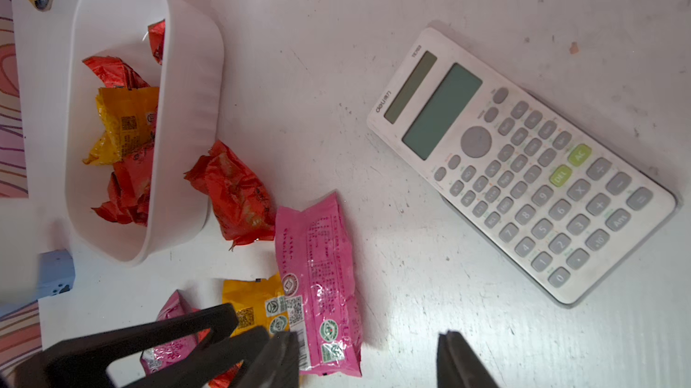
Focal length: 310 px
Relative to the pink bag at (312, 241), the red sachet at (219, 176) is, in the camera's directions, 9 centimetres left, 5 centimetres up and 4 centimetres forward.
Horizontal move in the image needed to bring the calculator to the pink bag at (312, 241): left.
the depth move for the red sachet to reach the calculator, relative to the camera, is closer
